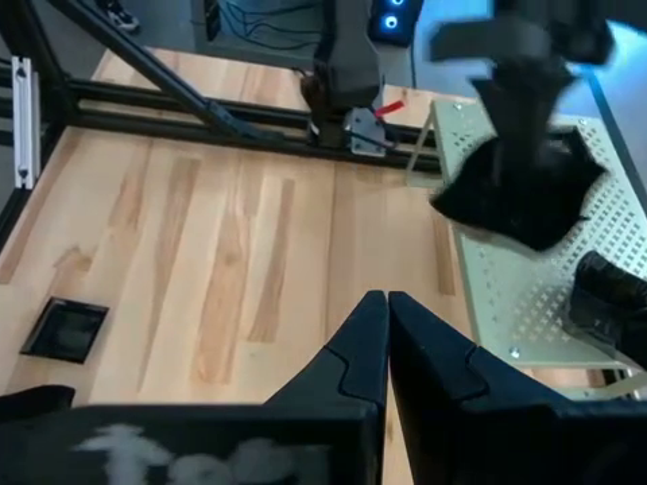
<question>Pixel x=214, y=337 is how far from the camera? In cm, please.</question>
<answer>49.2 cm.</answer>
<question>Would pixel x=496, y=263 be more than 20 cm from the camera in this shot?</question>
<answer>Yes.</answer>
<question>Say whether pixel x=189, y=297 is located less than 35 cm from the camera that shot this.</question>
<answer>No.</answer>
